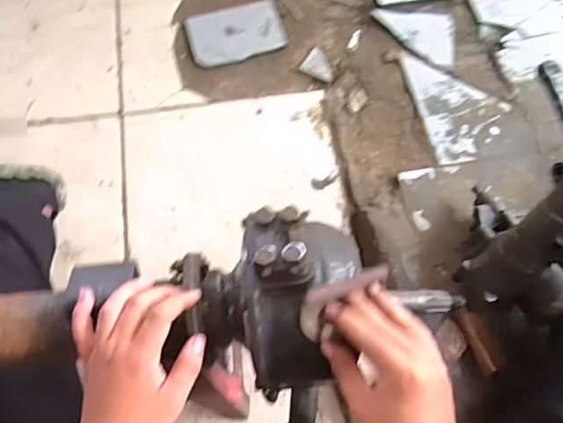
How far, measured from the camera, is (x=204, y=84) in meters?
1.035

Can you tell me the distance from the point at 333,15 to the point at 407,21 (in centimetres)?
15.1

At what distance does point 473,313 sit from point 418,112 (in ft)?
1.305

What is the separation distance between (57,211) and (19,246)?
0.517 feet

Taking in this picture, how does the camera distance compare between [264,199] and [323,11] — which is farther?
[323,11]

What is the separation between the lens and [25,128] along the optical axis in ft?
3.159

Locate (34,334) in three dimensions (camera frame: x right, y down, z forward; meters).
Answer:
(-0.249, 0.124, 0.503)

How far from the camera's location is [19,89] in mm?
1005

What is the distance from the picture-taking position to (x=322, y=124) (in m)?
0.999

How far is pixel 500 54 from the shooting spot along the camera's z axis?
108.1 cm

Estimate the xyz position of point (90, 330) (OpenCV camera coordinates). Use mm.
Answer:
(-180, 112, 473)

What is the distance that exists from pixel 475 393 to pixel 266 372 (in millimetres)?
445

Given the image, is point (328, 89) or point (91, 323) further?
point (328, 89)

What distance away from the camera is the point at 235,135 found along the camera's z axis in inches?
38.90

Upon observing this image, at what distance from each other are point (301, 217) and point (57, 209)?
0.560m

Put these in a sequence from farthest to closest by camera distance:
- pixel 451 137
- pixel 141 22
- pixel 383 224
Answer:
pixel 141 22 → pixel 451 137 → pixel 383 224

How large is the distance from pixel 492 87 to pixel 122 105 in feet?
2.349

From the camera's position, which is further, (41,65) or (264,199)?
(41,65)

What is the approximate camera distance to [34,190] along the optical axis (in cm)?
85.7

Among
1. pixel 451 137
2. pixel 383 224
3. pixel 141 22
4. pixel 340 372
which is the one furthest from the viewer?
pixel 141 22

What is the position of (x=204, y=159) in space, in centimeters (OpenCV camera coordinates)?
(-14.4, -9.7, 96.8)

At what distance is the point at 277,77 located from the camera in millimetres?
1050

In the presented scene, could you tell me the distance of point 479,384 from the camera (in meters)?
0.786
